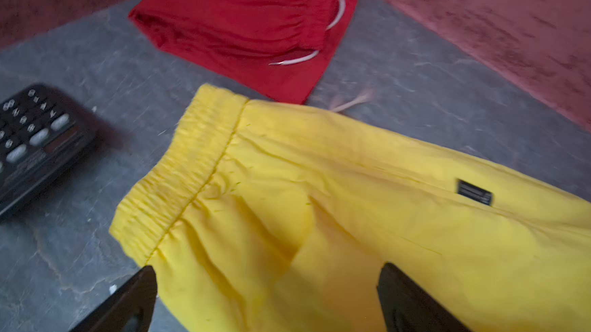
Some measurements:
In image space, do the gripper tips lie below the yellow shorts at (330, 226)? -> yes
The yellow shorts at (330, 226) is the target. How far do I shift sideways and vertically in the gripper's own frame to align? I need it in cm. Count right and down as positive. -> +6.0, +6.0
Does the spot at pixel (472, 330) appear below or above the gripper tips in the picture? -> below
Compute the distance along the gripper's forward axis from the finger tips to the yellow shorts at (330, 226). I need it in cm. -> 8.9
